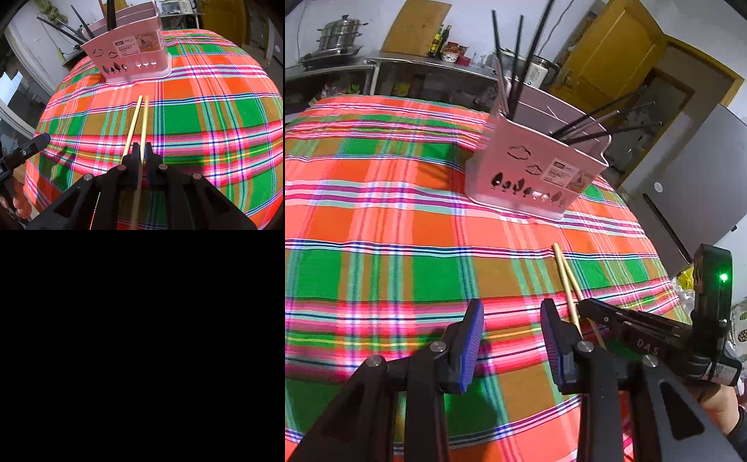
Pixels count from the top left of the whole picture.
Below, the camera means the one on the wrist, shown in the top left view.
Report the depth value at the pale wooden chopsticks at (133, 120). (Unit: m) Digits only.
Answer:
0.148
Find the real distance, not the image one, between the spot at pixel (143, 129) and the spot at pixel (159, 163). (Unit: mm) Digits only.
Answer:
56
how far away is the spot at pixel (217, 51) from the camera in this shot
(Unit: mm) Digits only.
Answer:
173
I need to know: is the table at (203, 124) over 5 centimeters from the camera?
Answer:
Yep
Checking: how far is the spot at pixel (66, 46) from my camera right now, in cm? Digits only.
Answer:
104.8
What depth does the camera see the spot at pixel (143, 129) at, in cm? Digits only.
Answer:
13.4
